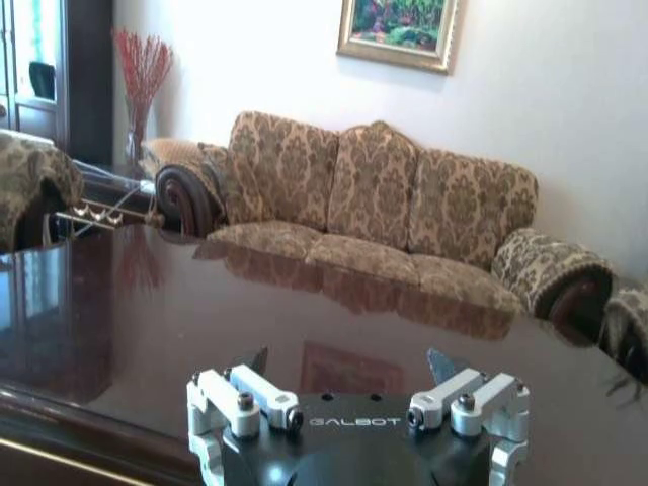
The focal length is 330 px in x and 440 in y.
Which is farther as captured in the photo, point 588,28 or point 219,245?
point 588,28

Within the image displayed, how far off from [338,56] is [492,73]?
3.615 ft

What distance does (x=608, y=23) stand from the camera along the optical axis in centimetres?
218.3

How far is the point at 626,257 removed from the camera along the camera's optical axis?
2.324m

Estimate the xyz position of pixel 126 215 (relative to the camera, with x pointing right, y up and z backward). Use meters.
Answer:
(-1.187, 0.146, -1.940)

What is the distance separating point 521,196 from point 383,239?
891mm

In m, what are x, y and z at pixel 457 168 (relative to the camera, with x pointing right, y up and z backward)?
(0.847, 0.387, -2.134)

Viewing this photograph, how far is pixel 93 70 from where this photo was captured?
2.525 m

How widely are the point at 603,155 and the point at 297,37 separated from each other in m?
2.273

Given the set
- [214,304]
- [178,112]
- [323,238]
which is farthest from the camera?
[178,112]

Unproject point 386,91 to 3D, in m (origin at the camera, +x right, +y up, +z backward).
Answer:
(0.441, 0.868, -2.434)

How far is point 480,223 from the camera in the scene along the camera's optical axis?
2.090m

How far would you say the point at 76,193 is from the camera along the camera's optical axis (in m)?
1.469

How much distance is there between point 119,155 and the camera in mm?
2804

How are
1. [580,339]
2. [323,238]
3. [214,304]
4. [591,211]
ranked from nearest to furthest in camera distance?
1. [214,304]
2. [580,339]
3. [323,238]
4. [591,211]

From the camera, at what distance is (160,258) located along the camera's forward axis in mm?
1082

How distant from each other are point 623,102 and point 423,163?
1.402 metres

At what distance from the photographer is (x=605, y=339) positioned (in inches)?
58.24

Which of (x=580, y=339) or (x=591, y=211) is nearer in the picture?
(x=580, y=339)

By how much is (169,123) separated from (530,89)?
2743 mm

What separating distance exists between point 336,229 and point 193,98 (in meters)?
1.452

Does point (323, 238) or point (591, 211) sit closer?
point (323, 238)

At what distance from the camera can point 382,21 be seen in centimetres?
237.1
